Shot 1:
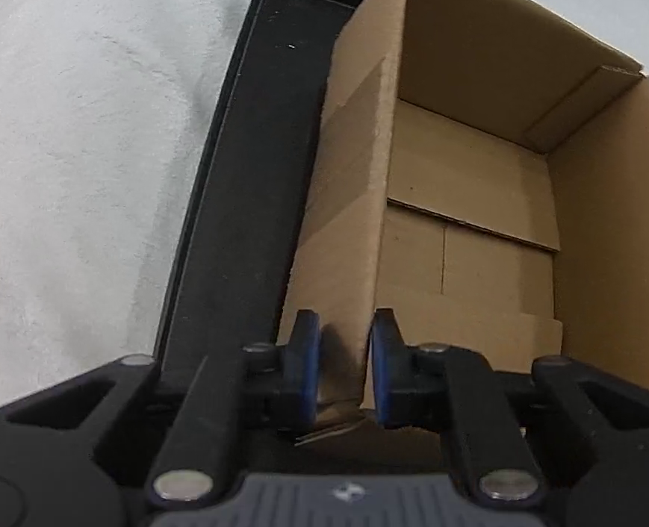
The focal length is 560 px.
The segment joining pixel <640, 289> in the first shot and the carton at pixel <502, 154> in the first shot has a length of 11.0 cm.
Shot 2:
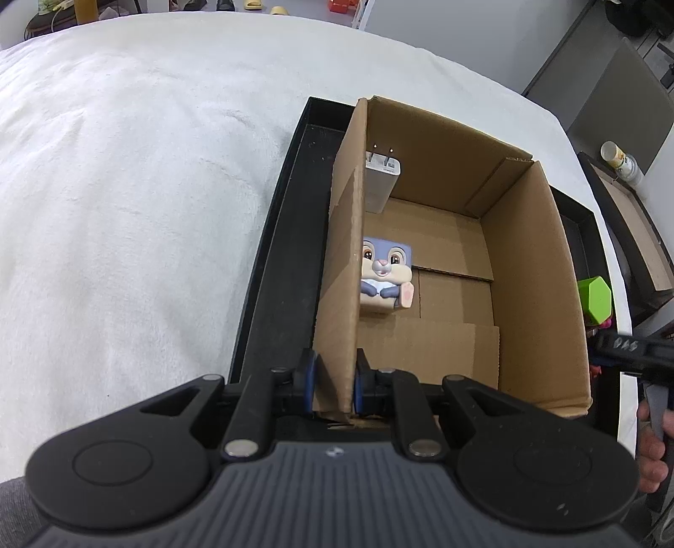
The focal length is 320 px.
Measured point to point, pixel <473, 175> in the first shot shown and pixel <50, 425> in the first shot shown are 23.9 cm apart.
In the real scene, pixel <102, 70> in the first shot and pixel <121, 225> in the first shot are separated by 8.5 cm, point to point.
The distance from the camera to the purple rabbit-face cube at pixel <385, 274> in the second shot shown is 18.5 cm.
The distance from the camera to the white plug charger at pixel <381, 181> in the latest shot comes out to 21.7 cm.
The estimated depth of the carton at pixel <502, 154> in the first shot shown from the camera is 28.6 cm.
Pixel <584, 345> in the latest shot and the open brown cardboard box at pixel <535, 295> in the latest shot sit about 5.9 cm from each other.
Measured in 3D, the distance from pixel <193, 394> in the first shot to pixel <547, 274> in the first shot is 22.8 cm.
